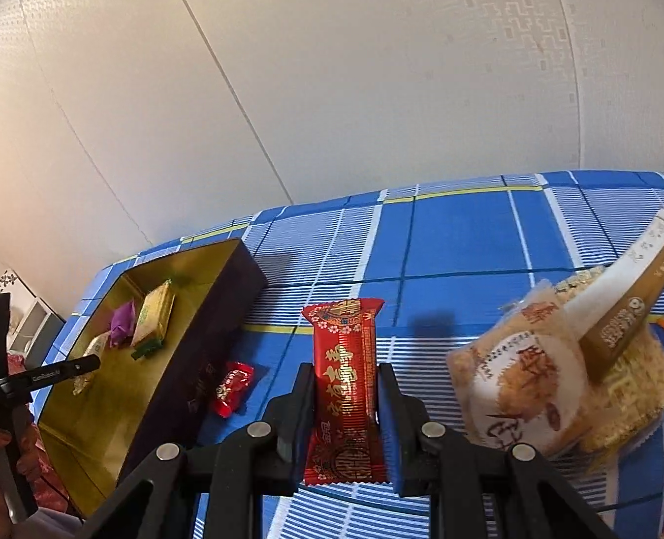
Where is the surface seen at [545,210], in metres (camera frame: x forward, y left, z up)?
(0.211, -0.182, 0.055)

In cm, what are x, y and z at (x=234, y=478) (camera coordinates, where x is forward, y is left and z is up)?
(5.4, 2.3, -4.7)

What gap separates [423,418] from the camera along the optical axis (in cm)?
7.9

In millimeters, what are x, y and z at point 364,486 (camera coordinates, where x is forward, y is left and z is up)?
(124, -16, -110)

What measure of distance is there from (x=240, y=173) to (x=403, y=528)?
441 mm

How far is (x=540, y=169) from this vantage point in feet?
0.920

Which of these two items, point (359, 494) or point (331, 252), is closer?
point (359, 494)

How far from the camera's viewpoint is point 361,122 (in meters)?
0.317

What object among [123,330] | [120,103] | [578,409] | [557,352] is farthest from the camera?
[120,103]

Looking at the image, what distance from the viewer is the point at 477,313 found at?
174 millimetres

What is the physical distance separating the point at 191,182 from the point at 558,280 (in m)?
0.498

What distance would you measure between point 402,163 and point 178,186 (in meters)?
0.365

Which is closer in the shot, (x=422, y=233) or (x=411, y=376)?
(x=411, y=376)

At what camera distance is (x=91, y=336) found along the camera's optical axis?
32.3 centimetres

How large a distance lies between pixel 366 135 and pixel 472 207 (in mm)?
152

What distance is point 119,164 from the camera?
45.0 centimetres

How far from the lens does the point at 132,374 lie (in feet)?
0.923

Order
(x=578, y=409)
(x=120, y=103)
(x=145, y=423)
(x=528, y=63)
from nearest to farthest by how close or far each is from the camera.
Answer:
(x=578, y=409) < (x=145, y=423) < (x=528, y=63) < (x=120, y=103)

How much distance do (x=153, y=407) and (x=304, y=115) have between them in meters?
0.332

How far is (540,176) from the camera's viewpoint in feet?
0.802

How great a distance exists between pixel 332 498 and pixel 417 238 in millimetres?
206

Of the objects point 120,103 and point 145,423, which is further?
point 120,103

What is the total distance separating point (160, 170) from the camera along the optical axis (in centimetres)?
44.1
